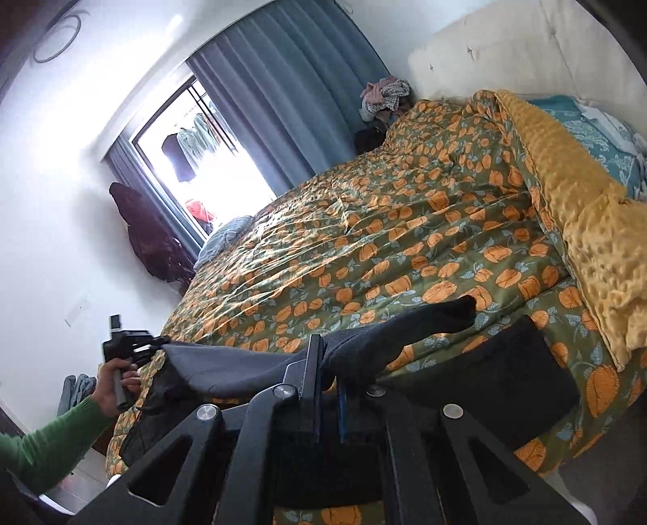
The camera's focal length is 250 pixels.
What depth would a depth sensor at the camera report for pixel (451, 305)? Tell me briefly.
Pixel (451, 305) sits 0.11 m from the camera.
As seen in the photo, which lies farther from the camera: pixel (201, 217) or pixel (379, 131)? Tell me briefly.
Between pixel (201, 217) and pixel (379, 131), the object deeper in the scene is pixel (201, 217).
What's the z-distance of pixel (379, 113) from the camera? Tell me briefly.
The distance between the lens and pixel (379, 113) is 1.86 m.
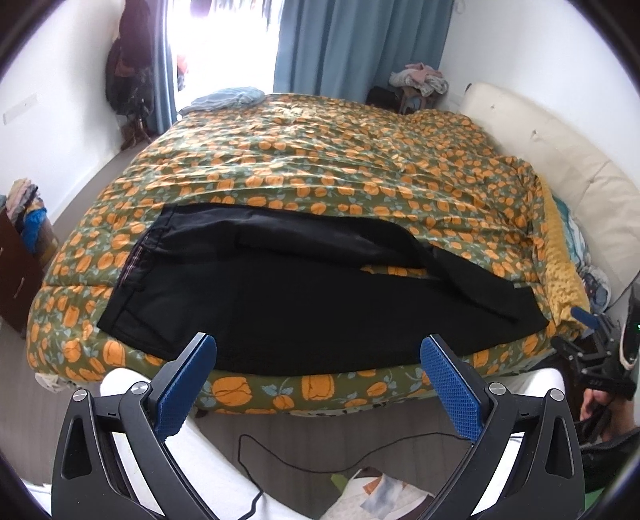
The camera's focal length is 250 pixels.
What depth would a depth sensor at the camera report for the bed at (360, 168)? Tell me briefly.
The bed at (360, 168) sits 0.76 m from the camera.
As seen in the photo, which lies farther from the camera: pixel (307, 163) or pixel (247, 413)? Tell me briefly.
Between pixel (307, 163) and pixel (247, 413), the object deeper in the scene is pixel (307, 163).
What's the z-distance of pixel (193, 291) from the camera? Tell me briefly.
The distance between the lens and pixel (193, 291) is 0.36 m.
